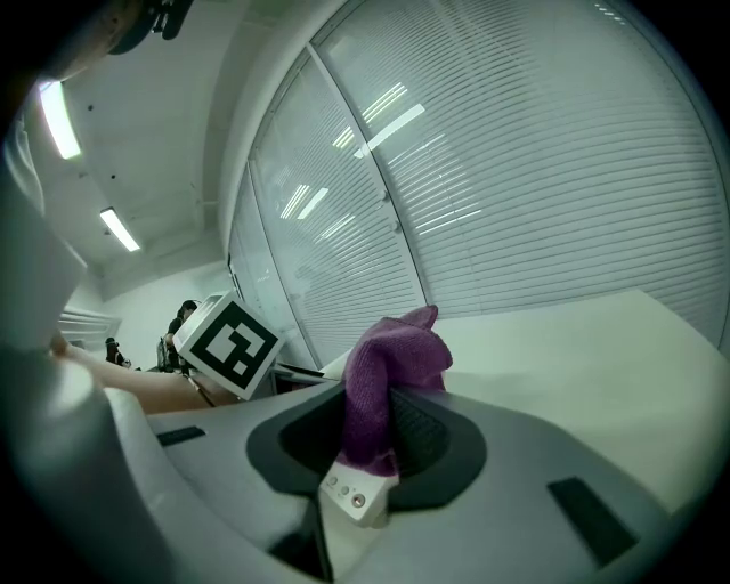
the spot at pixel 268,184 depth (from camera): 104.1 centimetres.
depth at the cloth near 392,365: 9.5 centimetres.
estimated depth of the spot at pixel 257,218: 130.9 centimetres.
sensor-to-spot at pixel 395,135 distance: 43.1 centimetres.
